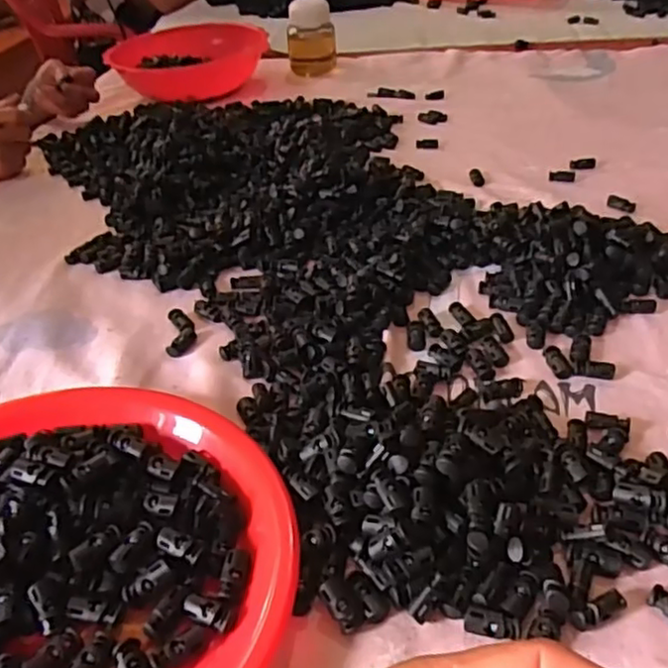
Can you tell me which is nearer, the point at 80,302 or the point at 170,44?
the point at 80,302

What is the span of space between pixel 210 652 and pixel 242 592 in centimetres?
3.3

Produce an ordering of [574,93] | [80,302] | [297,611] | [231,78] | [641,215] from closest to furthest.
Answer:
[297,611] < [80,302] < [641,215] < [574,93] < [231,78]

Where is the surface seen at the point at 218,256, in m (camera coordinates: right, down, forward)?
(-0.104, -0.070, 0.598)

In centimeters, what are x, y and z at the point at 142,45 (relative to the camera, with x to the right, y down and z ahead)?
(-28.9, -43.5, 99.6)

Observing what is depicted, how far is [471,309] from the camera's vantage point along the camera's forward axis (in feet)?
1.74

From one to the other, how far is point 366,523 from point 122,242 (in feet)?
1.31

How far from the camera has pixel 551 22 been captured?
1.14 meters

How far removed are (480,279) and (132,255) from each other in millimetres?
316

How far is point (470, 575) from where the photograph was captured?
1.141ft

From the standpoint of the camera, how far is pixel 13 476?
0.38 meters

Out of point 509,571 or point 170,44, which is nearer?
point 509,571

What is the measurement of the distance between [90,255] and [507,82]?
2.073ft

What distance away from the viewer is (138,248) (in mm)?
614

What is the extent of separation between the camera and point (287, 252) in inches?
23.69

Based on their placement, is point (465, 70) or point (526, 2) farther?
point (526, 2)

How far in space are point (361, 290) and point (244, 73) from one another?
62.6 centimetres

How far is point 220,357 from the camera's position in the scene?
0.50 m

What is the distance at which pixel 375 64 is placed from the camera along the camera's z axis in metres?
1.02

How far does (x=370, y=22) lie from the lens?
47.01 inches

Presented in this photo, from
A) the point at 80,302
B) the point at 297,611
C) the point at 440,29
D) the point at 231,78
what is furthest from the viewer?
the point at 440,29

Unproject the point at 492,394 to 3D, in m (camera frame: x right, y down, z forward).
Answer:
(0.108, 0.042, 0.453)

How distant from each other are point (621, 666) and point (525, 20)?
112.3 centimetres
